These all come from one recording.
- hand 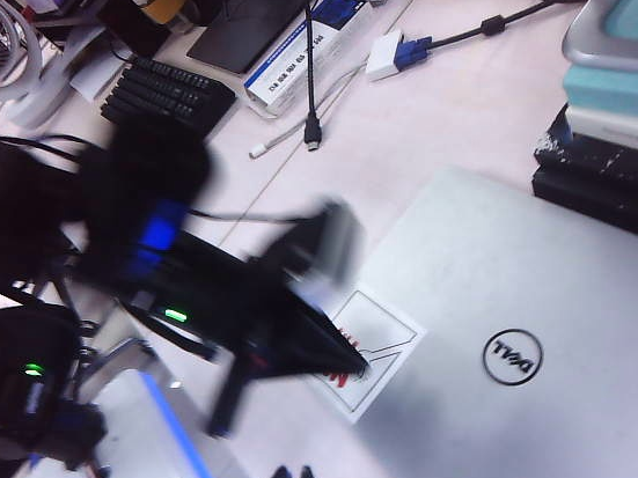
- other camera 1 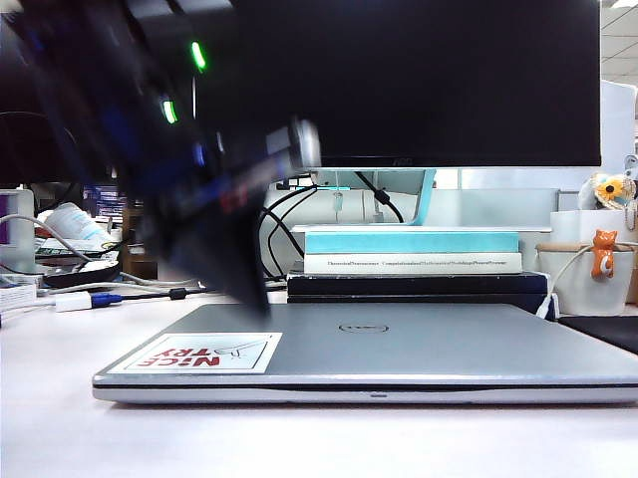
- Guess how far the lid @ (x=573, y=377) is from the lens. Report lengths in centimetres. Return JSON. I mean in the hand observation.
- {"value_cm": 33.6}
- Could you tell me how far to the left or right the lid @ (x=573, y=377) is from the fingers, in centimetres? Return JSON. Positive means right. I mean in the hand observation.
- {"right_cm": 14.8}
